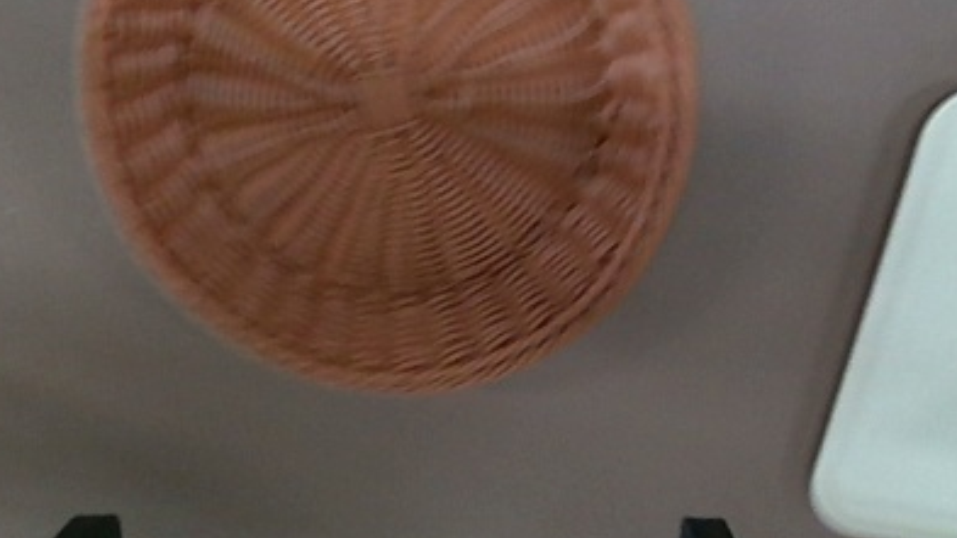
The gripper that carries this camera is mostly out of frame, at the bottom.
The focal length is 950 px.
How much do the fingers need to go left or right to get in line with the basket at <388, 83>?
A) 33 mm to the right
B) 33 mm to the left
B)
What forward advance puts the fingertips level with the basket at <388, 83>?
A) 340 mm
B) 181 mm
A)
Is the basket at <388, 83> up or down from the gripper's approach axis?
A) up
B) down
A)
